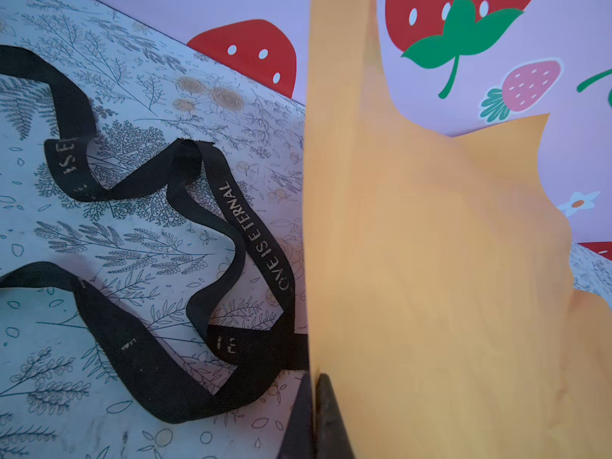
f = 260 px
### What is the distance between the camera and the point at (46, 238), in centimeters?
17.6

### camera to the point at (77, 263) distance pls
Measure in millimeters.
174

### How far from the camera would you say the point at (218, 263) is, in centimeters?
20.9

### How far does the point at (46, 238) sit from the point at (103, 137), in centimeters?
9.8

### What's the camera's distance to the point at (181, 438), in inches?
5.7

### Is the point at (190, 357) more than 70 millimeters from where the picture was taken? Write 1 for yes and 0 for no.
1

